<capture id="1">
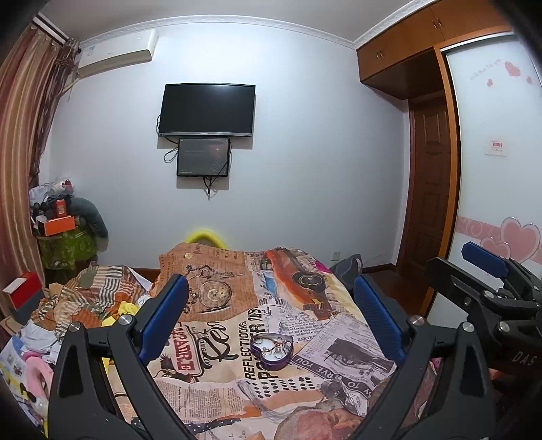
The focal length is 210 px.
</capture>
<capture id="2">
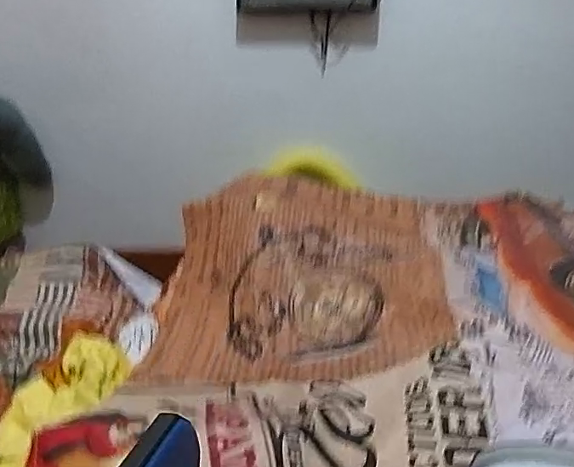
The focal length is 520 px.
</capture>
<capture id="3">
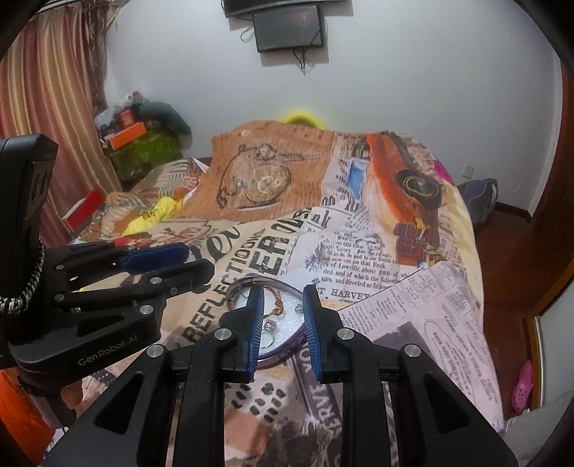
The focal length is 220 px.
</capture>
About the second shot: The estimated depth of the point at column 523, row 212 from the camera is eighty-nine centimetres.
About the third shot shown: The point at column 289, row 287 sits twenty-four centimetres from the camera.
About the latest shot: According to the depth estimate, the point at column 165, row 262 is sixteen centimetres from the camera.
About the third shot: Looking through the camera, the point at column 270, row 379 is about nineteen centimetres away.
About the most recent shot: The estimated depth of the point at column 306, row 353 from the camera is twenty-one centimetres.
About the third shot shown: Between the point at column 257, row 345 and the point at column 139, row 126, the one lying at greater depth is the point at column 139, row 126.
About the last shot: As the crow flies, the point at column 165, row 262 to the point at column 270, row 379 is fifteen centimetres.
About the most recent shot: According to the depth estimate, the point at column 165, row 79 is one hundred twenty-three centimetres from the camera.
